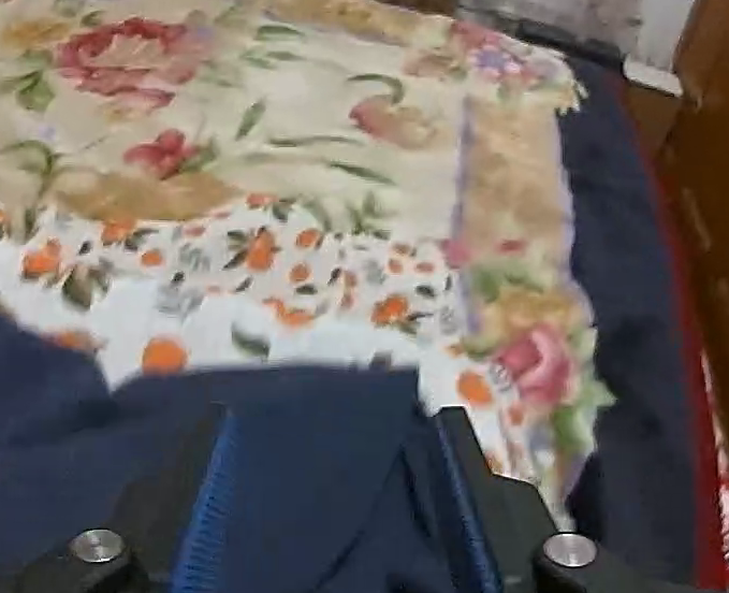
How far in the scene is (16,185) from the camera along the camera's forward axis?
28.11 inches

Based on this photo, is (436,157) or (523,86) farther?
(523,86)

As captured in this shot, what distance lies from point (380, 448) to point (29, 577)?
0.195 meters

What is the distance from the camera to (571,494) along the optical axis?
1.906 ft

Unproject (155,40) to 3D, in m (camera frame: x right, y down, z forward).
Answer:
(-0.357, -0.436, 1.034)

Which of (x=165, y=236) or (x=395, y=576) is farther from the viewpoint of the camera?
(x=165, y=236)

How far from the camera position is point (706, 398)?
2.305 ft

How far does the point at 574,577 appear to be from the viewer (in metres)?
0.074

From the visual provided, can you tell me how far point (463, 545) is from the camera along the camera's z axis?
88mm

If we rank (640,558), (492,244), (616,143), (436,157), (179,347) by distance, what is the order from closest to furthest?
(179,347), (640,558), (492,244), (436,157), (616,143)

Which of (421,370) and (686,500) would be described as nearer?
(421,370)

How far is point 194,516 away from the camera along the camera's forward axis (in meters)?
0.083

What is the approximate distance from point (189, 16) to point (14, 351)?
3.361 feet

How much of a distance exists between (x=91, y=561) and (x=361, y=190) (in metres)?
0.785

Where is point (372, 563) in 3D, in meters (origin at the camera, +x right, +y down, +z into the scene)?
(0.003, 0.095, 0.223)

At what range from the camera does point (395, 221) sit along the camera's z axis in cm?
80.7

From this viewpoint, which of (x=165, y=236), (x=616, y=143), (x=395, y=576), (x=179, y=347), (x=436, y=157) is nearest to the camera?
(x=395, y=576)

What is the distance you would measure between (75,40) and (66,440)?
3.226 feet

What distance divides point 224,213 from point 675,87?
1687 mm

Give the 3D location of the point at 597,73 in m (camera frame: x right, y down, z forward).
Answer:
(0.483, -0.449, 1.246)

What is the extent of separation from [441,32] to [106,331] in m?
1.088

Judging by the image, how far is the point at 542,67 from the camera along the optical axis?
1194 mm

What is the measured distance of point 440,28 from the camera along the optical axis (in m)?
1.218
